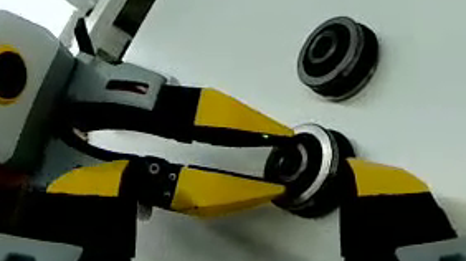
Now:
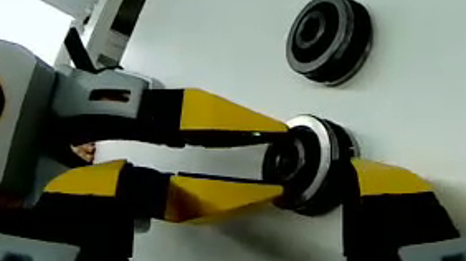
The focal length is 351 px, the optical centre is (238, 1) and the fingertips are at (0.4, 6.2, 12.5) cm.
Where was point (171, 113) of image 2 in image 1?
[186, 109]
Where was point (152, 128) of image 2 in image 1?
[166, 121]
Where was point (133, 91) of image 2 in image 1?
[151, 85]
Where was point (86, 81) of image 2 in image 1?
[105, 71]
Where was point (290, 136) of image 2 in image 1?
[294, 141]
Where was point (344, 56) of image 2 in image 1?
[350, 75]
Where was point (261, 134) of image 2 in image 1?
[269, 137]
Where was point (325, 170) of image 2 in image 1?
[325, 174]
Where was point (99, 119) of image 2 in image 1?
[115, 108]
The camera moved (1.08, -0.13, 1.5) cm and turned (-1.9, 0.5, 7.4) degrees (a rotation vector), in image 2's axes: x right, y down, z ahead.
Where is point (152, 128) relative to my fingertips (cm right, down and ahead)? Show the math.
Same point in image 1: (166, 121)
Lens distortion: too large to triangulate
Depth ~ 14.7 cm
Right of the camera ~ -3.8 cm
Down from the camera ~ 5.7 cm
Offset = (right, down, depth) - fingertips = (-3.8, 5.7, 14.7) - (0.4, 6.2, 12.5) = (-4.2, -0.5, 2.2) cm
Would closing now pinch that exact spot? no
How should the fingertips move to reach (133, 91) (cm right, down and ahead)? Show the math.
Same point in image 1: (151, 85)
Lens distortion: too large to triangulate
Depth ~ 16.1 cm
Right of the camera ~ -5.1 cm
Down from the camera ~ 4.4 cm
Offset = (right, down, depth) - fingertips = (-5.1, 4.4, 16.1) - (0.4, 6.2, 12.5) = (-5.5, -1.8, 3.6) cm
Would closing now pinch that exact spot? no
